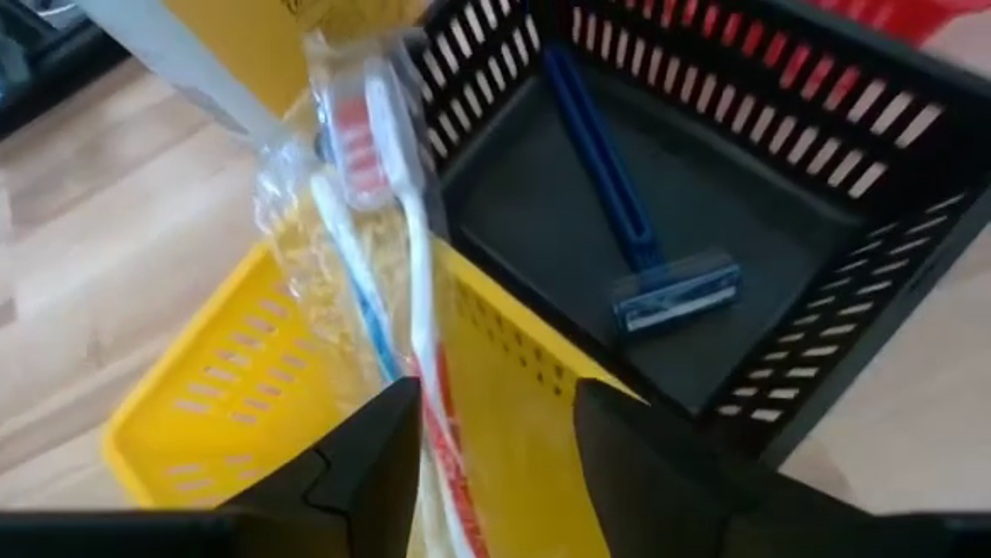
In this picture, how far from the camera is the black basket located at x=804, y=135?
Answer: 18 cm
How far is the yellow basket located at x=230, y=407 from the tool's pointing line, up or down, in the wrist camera image?
Answer: 4 cm down
In the gripper's own coordinates, how far up or down is the black basket located at x=804, y=135 from its approach axis?
Answer: 5 cm up
lateral offset of the black basket located at x=804, y=135 from the gripper fingers?
Answer: 10 cm to the right
